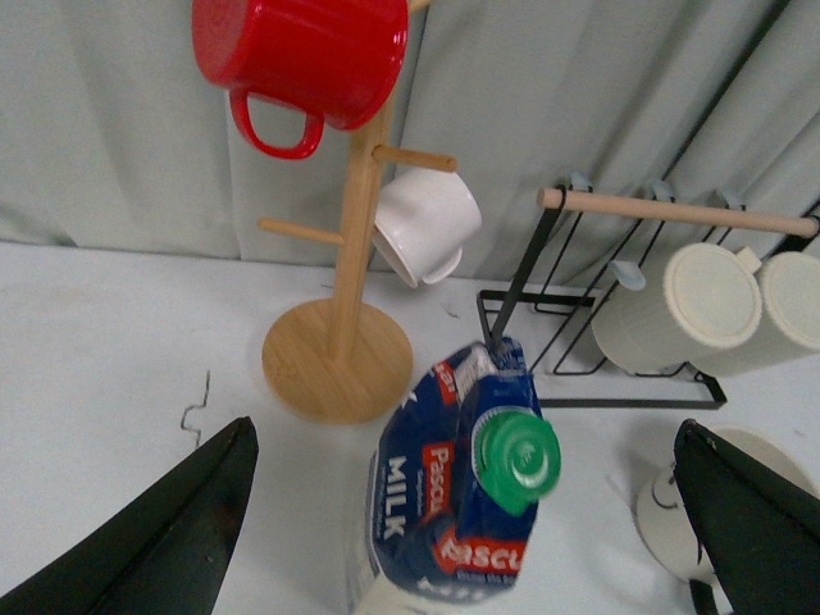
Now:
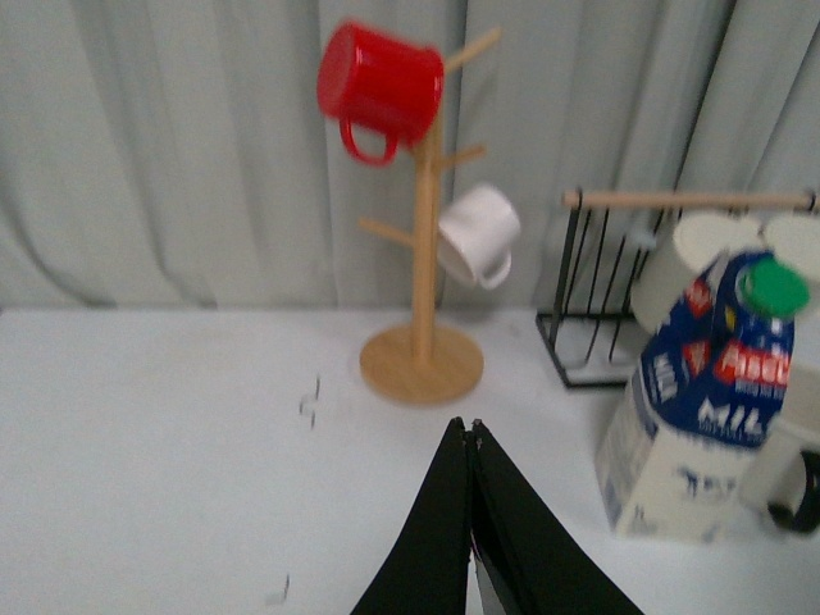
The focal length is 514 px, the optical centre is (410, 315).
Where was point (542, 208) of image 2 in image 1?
[509, 182]
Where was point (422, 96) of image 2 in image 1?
[368, 68]
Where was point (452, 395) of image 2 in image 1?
[372, 411]
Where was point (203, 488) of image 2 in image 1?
[42, 549]
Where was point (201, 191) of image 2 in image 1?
[27, 108]
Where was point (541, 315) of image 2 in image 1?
[485, 294]
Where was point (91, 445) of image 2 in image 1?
out of view
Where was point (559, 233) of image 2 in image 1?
[522, 211]
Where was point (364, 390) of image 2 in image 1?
[265, 395]
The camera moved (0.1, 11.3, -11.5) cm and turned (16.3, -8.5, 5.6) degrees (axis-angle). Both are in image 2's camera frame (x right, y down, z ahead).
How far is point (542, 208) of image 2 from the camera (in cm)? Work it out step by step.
Same point in image 1: (509, 182)
Lens distortion: small
Without the rotation = (509, 182) rotated by (-16.3, 8.5, -5.6) degrees = (580, 316)
Parallax in y = 316 − 208 = 108 px
Pixels from centre = 316 − 315 = 1 px
Depth = (focal length × move down − pixels from centre × move ahead) / parallax = (514 × 11.3 − 1 × (-11.5)) / 108 = (5808.2 − (-11.5)) / 108 = 5819.7 / 108 = 53.9 cm
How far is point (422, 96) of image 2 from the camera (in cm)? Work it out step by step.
Same point in image 1: (368, 68)
Lens distortion: small
Without the rotation = (368, 68) rotated by (-16.3, 8.5, -5.6) degrees = (430, 232)
Parallax in y = 232 − 96 = 136 px
Pixels from centre = 232 − 315 = -83 px
Depth = (focal length × move down − pixels from centre × move ahead) / parallax = (514 × 11.3 − (-83) × (-11.5)) / 136 = (5808.2 − 954.5) / 136 = 4853.7 / 136 = 35.7 cm
